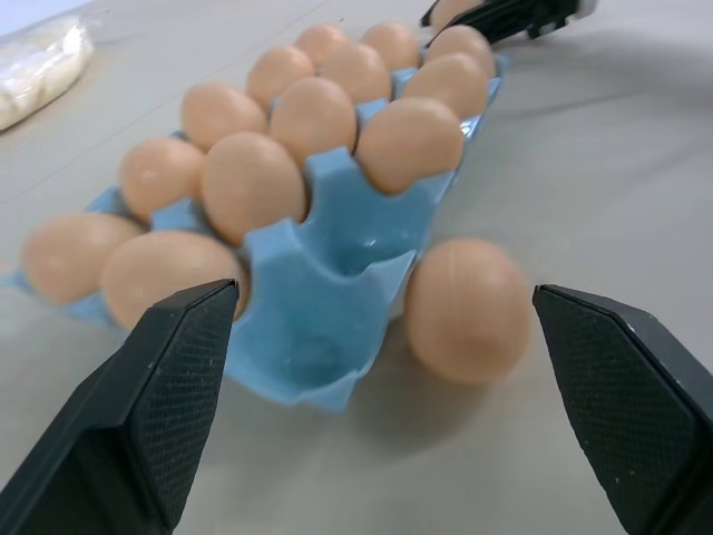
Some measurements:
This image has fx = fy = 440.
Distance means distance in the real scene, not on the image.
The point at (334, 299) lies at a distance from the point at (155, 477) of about 9.6 cm.
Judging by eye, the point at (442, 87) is 21.0 cm from the camera.
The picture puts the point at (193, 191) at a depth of 17.9 cm.
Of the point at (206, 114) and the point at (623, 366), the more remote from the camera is the point at (206, 114).
